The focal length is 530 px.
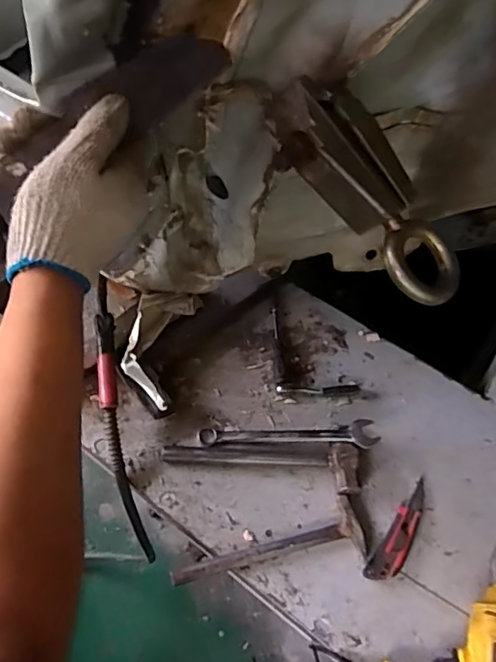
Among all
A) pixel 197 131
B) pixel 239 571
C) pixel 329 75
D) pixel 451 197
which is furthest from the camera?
pixel 239 571

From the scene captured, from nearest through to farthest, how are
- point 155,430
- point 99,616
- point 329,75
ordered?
point 329,75 → point 155,430 → point 99,616

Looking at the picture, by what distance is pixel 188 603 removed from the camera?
1.259 m

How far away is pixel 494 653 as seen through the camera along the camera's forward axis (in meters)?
0.769

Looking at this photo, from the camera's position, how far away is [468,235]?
0.763 metres

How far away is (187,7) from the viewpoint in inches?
13.13

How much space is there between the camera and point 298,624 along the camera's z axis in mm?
823

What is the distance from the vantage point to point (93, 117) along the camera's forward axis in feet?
1.122

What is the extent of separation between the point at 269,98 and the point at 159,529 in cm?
116.8

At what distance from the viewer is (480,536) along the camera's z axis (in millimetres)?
887

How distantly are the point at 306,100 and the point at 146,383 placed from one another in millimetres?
394

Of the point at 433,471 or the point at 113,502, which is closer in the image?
the point at 433,471

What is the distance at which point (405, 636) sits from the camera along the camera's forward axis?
0.818m

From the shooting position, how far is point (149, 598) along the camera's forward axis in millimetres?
1282

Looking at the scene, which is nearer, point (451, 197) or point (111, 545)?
point (451, 197)

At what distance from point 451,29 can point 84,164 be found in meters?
0.324

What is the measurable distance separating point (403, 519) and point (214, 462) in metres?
0.309

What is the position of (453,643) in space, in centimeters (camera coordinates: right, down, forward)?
(28.5, 44.2, 80.8)

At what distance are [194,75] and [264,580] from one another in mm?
720

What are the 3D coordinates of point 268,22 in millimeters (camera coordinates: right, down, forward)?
(12, -217, 372)

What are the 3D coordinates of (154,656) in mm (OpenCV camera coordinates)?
(-218, 738, 1209)

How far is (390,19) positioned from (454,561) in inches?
31.29

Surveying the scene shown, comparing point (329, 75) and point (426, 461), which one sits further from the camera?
point (426, 461)
